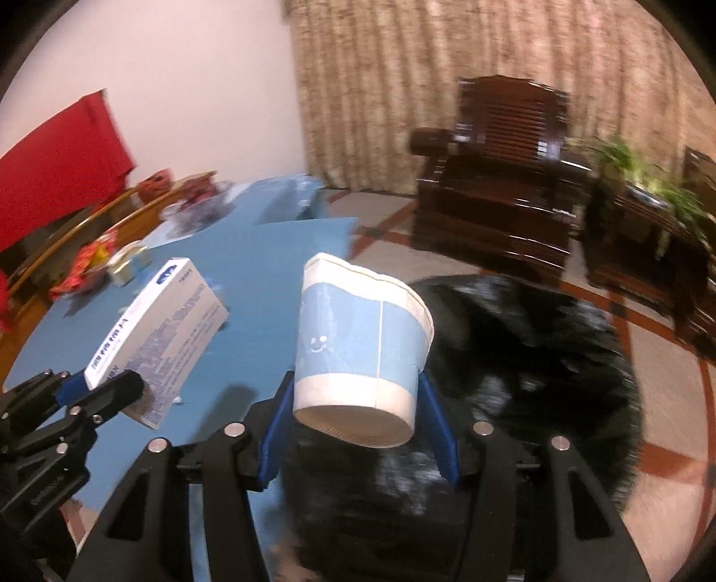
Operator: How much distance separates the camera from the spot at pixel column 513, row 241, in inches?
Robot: 40.9 inches.
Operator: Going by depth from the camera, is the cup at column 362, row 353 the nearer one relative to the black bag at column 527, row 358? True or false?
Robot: True.
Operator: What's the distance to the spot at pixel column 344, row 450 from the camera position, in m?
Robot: 0.222 meters.
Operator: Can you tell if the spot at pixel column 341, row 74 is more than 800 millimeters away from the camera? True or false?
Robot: True.
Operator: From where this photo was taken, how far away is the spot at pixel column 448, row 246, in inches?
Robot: 53.8 inches.
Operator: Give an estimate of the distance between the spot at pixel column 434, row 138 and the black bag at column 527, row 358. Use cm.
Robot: 110.8 centimeters.
